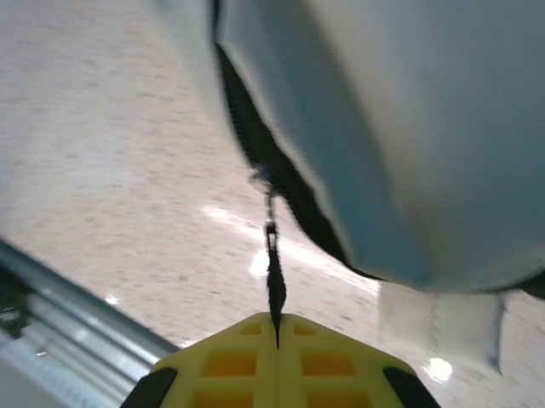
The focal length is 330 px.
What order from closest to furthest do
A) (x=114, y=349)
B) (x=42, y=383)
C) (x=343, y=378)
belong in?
1. (x=343, y=378)
2. (x=114, y=349)
3. (x=42, y=383)

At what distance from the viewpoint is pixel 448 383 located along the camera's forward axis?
200 millimetres

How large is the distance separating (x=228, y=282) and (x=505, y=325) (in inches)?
6.74

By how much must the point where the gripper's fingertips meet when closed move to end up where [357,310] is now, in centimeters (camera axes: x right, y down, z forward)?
(5.1, 3.1, 11.8)

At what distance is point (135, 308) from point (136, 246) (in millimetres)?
59

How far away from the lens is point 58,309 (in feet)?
1.059

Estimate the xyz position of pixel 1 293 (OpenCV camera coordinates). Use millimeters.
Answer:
(-273, 86, 330)

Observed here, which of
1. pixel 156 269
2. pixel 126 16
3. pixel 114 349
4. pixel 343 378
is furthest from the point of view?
pixel 114 349

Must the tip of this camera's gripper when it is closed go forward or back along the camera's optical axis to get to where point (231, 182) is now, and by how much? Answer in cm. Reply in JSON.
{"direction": "forward", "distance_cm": 12.9}

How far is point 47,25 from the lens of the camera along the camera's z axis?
0.248m

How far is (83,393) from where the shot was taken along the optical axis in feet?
1.110

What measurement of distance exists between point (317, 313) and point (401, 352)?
0.182ft

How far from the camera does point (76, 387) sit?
0.340m

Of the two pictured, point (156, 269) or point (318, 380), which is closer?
point (318, 380)

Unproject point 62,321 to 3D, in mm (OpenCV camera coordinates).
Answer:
(-208, 113, 325)

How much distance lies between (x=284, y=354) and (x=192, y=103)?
0.621 feet

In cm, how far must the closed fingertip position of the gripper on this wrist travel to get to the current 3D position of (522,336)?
16.3

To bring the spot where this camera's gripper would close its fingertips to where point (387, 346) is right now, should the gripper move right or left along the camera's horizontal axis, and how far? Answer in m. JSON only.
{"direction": "right", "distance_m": 0.068}

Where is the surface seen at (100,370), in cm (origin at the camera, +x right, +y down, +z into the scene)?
(-16.7, 15.8, 31.9)

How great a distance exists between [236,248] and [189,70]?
4.78 inches

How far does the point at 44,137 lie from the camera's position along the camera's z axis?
0.276 m

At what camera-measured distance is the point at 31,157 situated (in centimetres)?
28.7

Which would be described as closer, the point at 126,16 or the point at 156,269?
the point at 126,16

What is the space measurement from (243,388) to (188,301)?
21.4cm

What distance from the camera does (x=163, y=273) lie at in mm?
262

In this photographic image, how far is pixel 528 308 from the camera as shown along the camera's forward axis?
0.175 metres

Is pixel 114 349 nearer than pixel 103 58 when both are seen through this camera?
No
